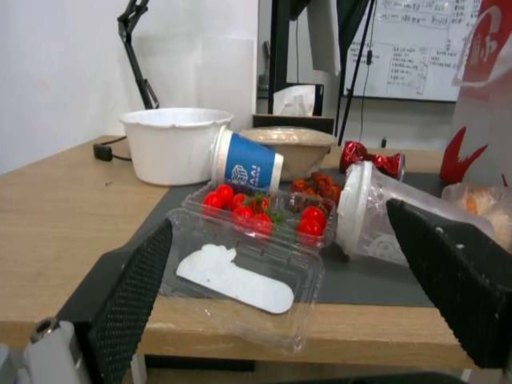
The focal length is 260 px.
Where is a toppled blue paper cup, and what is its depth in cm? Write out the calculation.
Location: (244, 161)
Endpoints: (213, 153), (281, 165)
Span in pixels = sqrt((281 - 213)^2 + (165 - 153)^2) = 69 px
Physical span ≈ 11.5 cm
Distance = focal length * physical span / span in pixels = 260 * 11.5 / 69 = 43.3 cm
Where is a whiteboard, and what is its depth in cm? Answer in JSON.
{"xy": [420, 35], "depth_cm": 238.8}
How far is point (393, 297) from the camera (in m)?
0.254
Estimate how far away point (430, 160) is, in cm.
70.8
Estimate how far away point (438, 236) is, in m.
0.085
